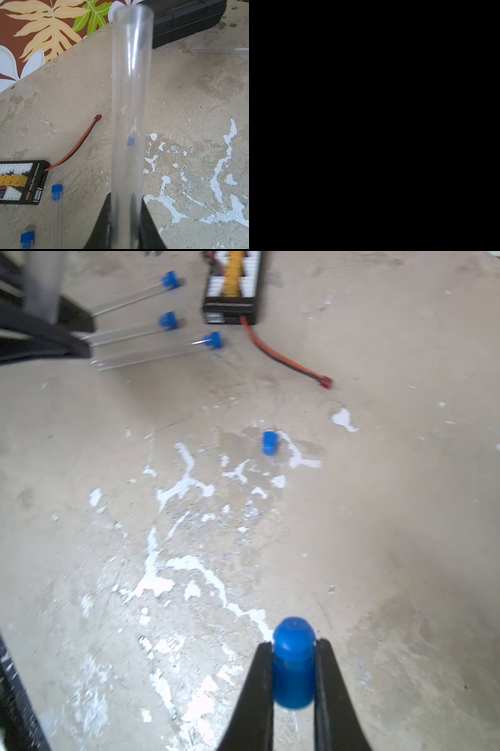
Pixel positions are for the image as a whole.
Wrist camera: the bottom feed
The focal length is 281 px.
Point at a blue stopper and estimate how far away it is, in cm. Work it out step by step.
Pixel: (293, 666)
Endpoints: (272, 662), (315, 662)
Span in the image = 315 − 272 = 43 px
True span ≈ 1.3 cm
Distance from the camera = focal length × true span / span in the image = 281 × 1.3 / 43 = 8.5 cm
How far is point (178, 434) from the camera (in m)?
0.310
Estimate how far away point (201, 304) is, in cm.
36.9
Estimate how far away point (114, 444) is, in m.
0.309
